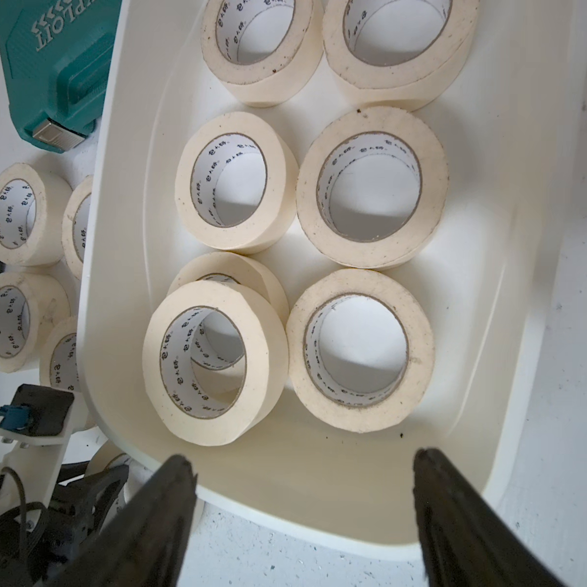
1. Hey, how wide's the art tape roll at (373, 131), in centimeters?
11.1 centimeters, roughly.
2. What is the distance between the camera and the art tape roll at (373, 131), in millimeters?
251 millimeters.
